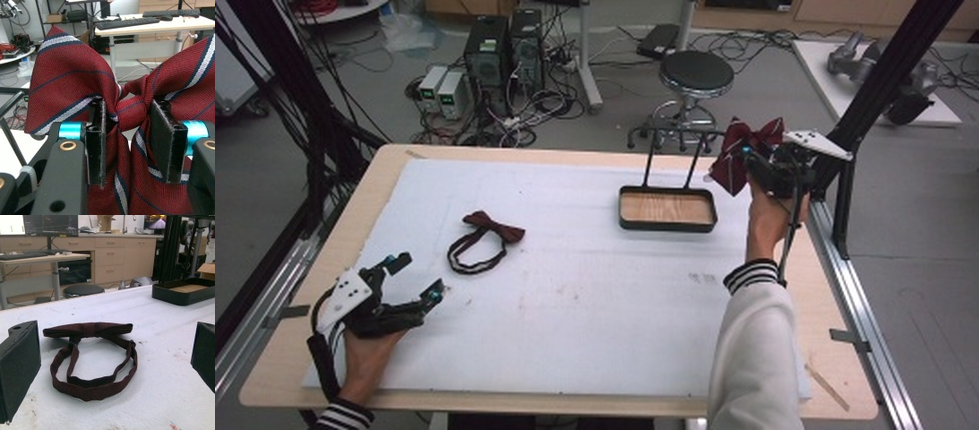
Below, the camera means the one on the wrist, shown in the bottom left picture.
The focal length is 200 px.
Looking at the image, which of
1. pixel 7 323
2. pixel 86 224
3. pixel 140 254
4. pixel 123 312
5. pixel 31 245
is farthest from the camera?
pixel 140 254

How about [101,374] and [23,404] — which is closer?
[23,404]

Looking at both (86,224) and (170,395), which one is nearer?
(170,395)

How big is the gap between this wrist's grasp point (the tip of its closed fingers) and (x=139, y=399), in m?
0.095

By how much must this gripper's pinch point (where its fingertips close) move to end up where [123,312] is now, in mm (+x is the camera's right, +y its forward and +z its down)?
(27, 273, -26)

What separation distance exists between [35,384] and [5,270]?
2275 mm

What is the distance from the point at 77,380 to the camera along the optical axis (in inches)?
7.12

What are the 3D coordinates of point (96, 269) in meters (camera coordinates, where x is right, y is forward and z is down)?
(-0.174, 2.978, -0.818)

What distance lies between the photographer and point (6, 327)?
0.315 m

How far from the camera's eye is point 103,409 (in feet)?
0.551

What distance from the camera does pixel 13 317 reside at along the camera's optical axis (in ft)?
1.168

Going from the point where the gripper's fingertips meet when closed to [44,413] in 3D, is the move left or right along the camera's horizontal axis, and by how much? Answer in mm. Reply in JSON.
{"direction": "left", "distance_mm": 57}

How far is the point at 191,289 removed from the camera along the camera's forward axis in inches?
21.12

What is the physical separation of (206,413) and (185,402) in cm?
1.7

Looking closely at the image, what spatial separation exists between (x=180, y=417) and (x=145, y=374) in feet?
0.189

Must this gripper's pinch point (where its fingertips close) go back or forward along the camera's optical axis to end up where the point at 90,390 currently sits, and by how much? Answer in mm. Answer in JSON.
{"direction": "forward", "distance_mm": 58}

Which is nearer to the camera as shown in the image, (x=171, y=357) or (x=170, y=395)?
(x=170, y=395)

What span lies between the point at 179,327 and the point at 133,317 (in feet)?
0.274

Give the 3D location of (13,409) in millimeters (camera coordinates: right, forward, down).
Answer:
(-34, 69, 32)

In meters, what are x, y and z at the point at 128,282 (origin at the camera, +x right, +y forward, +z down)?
(0.360, 3.389, -0.690)

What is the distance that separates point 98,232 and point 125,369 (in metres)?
3.025

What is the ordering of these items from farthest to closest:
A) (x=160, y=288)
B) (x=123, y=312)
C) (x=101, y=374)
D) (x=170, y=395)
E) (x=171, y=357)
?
(x=160, y=288), (x=123, y=312), (x=171, y=357), (x=101, y=374), (x=170, y=395)

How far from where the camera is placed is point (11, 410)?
0.219 ft

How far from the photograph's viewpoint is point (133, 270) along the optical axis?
11.119 feet

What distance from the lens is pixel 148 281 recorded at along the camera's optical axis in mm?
2575

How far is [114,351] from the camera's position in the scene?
0.838ft

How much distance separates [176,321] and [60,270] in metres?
2.561
